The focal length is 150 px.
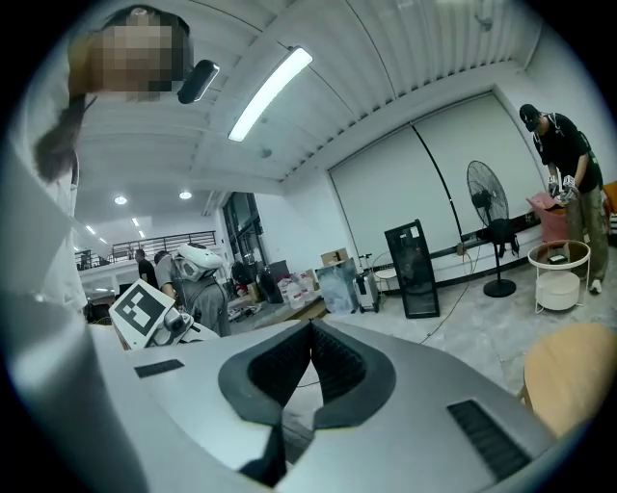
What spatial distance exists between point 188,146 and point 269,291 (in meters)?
3.177

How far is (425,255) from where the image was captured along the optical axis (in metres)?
1.236

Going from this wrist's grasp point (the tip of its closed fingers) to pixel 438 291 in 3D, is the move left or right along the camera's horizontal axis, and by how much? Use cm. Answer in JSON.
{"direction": "right", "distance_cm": 184.8}

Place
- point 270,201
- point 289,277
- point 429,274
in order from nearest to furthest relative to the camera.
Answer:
point 429,274 → point 289,277 → point 270,201

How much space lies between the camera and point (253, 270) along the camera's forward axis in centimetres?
553.7

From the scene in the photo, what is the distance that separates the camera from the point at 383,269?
2.468 meters

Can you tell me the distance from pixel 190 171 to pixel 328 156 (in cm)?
249.5

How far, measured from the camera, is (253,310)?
9.079 feet

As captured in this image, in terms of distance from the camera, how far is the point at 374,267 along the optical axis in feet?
8.466

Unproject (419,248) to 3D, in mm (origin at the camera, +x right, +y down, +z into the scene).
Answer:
(1108, -3, 1268)

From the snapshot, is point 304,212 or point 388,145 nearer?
point 388,145

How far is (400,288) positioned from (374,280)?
0.657 m

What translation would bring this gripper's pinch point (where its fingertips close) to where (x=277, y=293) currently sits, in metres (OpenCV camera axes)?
(-0.720, 0.923, 2.997)

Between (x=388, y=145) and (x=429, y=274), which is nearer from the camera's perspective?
(x=429, y=274)

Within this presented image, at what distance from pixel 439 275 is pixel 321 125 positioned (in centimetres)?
298.9

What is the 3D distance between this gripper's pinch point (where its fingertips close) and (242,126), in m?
1.940

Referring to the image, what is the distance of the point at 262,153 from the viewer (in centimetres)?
176.7

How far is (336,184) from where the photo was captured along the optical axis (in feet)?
9.250

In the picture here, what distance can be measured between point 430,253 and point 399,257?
1.108 meters

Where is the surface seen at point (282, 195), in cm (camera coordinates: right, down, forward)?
(-69.6, -137.2, 358.3)

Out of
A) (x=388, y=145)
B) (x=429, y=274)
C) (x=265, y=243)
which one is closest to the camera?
(x=429, y=274)

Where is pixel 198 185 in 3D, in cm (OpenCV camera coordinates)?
(-191.9, -109.8, 201.9)

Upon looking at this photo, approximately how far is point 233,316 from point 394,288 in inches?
120.05

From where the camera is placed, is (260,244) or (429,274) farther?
(260,244)

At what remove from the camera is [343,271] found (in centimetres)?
220.8

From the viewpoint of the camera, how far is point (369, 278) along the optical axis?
1.966 m

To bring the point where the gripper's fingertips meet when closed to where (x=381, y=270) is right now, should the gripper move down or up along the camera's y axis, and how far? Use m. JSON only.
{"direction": "down", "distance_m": 0.329}
